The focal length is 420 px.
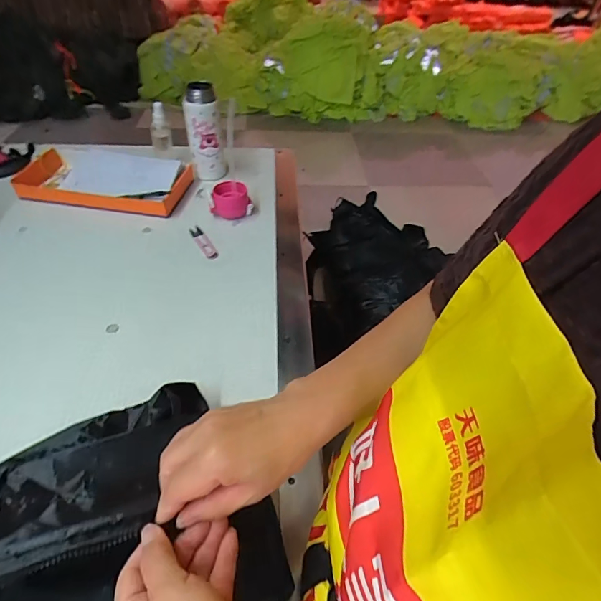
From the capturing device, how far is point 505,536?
152 mm

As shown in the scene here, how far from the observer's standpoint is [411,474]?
0.725 feet

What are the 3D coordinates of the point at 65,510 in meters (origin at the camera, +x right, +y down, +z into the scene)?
(-0.181, 0.162, 0.322)

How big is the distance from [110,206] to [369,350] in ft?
2.10

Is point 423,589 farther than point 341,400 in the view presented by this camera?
No

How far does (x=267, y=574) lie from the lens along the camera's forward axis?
14.52 inches

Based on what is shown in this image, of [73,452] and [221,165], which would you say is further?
[221,165]

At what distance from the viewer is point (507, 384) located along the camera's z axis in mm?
207

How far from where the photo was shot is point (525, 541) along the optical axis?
0.15 m

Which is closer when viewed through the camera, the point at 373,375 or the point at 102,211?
the point at 373,375

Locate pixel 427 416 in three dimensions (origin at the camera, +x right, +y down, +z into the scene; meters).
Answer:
(0.072, 0.066, 0.237)

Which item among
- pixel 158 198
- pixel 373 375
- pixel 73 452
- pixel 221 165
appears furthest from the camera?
pixel 221 165

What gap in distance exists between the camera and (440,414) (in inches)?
9.09

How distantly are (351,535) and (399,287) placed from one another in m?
1.13

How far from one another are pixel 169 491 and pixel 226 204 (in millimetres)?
576

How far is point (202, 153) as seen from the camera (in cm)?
85.3

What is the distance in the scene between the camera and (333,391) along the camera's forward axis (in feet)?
1.04

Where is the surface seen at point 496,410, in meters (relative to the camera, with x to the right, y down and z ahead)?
(0.096, 0.054, 0.204)

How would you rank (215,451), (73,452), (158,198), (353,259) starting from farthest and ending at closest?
(353,259)
(158,198)
(73,452)
(215,451)

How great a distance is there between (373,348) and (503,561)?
0.22 m

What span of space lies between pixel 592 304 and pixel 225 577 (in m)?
0.28

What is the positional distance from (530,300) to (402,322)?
17.8 centimetres

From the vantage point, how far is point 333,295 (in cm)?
128.3
